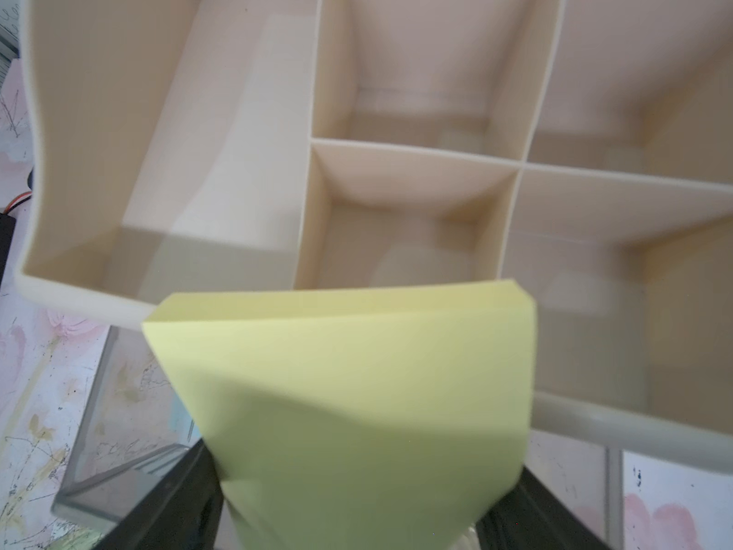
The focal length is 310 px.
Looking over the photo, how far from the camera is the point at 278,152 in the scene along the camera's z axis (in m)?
0.118

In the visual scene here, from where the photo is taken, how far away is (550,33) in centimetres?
7.3

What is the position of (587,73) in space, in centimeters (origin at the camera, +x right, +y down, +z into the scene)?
(7.0, -6.0, 10.3)

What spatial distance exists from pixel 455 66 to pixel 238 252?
9.6cm

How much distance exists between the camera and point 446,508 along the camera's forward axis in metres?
0.077

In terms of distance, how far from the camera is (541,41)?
77mm

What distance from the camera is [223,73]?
0.420 ft

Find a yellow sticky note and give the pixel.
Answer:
(349, 405)

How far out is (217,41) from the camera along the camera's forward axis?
13.2 cm

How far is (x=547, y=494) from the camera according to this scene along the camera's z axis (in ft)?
0.243

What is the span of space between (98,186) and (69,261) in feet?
0.086

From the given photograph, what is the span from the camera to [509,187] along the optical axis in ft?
0.262

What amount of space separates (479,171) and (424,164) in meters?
0.014

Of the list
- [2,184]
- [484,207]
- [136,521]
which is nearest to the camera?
[136,521]

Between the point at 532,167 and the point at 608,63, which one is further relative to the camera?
the point at 608,63

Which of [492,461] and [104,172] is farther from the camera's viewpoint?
[104,172]

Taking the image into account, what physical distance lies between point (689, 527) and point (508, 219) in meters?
0.381

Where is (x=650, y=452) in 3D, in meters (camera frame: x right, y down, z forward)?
(0.059, 0.034, 0.070)
